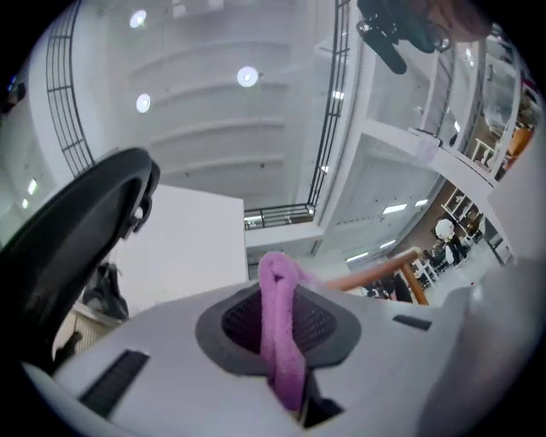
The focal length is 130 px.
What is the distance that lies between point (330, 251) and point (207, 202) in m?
4.006

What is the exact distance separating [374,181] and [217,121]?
5027mm

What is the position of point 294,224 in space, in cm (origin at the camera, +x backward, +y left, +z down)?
(-316.8, -51.6, 11.4)

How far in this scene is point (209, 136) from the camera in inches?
151.18

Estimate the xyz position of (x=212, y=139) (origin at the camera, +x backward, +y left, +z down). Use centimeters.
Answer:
(-391.7, 221.9, -286.8)

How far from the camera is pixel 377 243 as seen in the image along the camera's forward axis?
502.1cm

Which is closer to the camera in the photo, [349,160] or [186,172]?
[349,160]

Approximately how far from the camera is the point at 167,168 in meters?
4.143

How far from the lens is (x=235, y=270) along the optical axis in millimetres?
850

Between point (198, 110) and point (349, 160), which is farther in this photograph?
point (198, 110)

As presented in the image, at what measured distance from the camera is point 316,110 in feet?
10.305

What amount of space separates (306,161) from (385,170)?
2.674 metres

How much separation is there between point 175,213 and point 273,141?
439.7 cm

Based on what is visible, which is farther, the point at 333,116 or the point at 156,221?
the point at 333,116

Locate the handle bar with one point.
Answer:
[375, 271]

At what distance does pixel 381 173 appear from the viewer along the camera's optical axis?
7.500 ft

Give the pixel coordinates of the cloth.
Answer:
[280,329]

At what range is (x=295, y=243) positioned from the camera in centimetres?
294.0

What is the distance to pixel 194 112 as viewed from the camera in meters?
3.142
